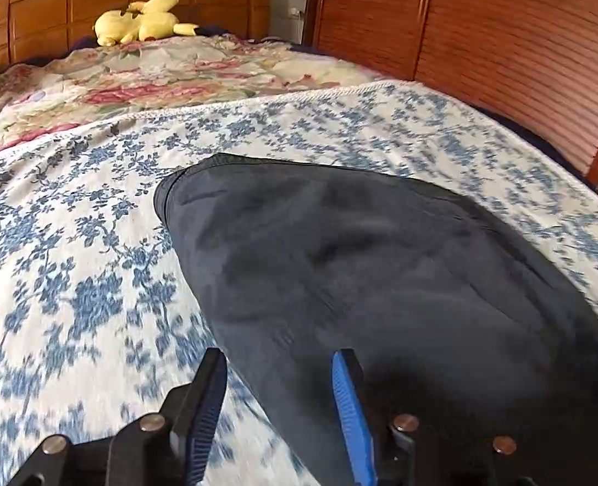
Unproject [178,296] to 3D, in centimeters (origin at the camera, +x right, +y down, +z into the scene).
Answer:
(-9.5, 4.1, 25.2)

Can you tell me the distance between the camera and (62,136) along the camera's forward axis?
0.48 metres

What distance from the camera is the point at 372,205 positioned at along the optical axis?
0.757 feet

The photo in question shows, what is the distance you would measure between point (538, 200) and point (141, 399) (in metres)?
0.59

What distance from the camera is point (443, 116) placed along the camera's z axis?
2.110 feet

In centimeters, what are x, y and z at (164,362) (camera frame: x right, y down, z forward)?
(-9.0, 7.9, 20.4)

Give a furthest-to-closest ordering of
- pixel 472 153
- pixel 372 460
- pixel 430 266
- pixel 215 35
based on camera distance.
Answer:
pixel 215 35, pixel 472 153, pixel 430 266, pixel 372 460

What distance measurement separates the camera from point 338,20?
1267mm

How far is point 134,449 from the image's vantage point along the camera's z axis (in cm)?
6.0

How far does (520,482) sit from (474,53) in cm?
104.9

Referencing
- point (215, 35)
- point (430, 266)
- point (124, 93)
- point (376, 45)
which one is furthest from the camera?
point (215, 35)

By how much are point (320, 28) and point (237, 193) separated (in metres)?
1.55

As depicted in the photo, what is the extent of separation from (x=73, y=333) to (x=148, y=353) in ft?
0.22

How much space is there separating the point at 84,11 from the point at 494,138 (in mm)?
1739

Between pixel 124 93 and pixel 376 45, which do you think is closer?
pixel 124 93

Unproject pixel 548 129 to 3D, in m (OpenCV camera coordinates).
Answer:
(0.631, -0.300, 0.647)

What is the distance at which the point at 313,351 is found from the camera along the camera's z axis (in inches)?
6.36

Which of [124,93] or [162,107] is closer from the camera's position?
[162,107]

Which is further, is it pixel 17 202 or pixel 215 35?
pixel 215 35

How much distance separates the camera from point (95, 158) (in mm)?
431

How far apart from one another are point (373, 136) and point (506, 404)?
50.3 cm

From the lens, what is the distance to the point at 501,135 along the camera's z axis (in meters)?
0.60

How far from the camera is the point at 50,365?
0.595 ft
